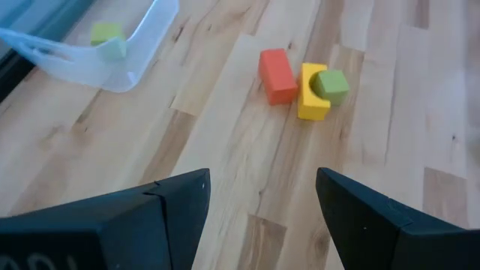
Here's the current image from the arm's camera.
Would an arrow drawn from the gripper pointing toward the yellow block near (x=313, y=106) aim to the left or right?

Right

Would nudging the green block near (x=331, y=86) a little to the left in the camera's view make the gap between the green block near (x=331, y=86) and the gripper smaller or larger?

Smaller

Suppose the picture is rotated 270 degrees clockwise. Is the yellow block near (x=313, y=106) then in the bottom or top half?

Top

